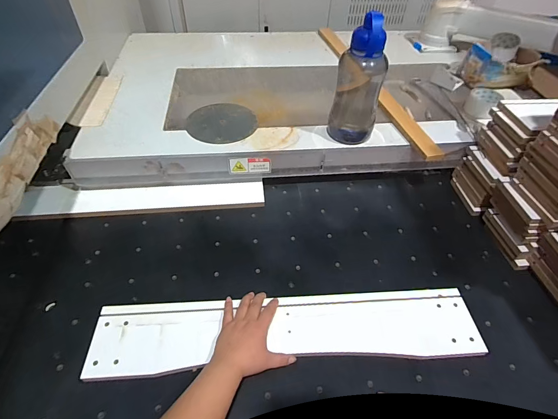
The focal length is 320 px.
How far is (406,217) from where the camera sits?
76.8 cm

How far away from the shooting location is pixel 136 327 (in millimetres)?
560

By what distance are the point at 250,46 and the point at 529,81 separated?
0.87m

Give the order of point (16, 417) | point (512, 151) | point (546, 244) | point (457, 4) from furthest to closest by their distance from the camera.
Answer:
point (457, 4)
point (512, 151)
point (546, 244)
point (16, 417)

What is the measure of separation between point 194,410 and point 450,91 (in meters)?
1.03

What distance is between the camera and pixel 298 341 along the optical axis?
551 millimetres

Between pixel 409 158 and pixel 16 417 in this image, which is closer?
pixel 16 417

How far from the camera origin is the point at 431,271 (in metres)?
0.67

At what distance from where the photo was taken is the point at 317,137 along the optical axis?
788 mm

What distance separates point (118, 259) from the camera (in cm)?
67.1

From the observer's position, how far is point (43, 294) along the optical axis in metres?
0.62

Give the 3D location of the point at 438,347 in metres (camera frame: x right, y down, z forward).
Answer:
(0.271, 0.235, 0.551)

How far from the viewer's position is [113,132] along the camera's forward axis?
0.77 metres

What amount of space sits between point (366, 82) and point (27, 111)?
664 millimetres

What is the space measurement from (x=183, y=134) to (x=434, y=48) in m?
0.94

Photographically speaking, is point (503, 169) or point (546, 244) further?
point (503, 169)

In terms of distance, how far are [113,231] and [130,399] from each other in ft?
1.16

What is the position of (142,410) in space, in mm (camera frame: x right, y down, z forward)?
(-207, 304, 491)

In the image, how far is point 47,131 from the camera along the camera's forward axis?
2.118 ft

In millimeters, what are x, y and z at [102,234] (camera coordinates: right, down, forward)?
(-388, 55, 711)

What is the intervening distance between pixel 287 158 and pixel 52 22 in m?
0.63

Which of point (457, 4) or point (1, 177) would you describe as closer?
point (1, 177)

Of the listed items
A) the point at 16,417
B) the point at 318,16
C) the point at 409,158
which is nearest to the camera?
the point at 16,417
